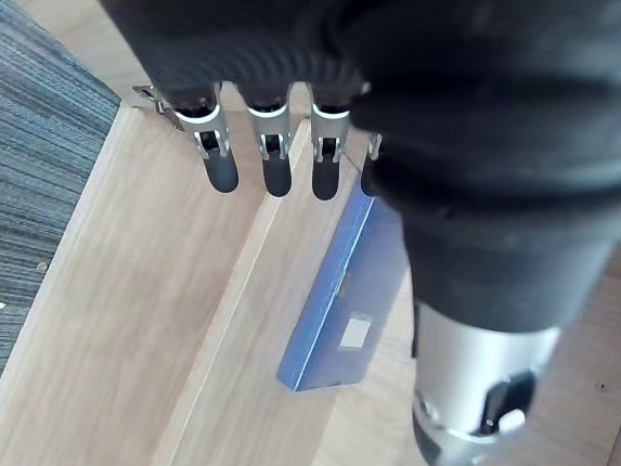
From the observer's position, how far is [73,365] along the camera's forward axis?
596 mm

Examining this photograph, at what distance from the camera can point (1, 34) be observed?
0.490 meters

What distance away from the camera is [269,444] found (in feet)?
1.441

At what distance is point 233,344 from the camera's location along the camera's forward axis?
13.68 inches

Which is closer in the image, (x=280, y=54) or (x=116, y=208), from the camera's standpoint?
(x=280, y=54)

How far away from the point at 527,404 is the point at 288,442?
468 millimetres

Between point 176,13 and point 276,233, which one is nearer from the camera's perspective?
point 176,13

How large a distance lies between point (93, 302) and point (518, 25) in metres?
0.712

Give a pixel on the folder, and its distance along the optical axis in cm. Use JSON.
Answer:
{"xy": [337, 307], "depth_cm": 43.1}

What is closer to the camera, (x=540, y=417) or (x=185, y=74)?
(x=185, y=74)

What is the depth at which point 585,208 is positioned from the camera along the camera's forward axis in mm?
66

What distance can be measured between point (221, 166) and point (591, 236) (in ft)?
0.577

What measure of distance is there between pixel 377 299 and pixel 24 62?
654 millimetres

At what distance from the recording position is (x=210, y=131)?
172mm

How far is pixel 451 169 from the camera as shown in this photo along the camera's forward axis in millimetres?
73

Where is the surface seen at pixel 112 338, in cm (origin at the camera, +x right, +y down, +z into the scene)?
(-38.4, 20.6, 63.7)

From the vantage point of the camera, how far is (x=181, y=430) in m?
0.322

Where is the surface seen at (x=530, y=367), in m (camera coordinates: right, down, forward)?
(0.066, 0.040, 0.096)
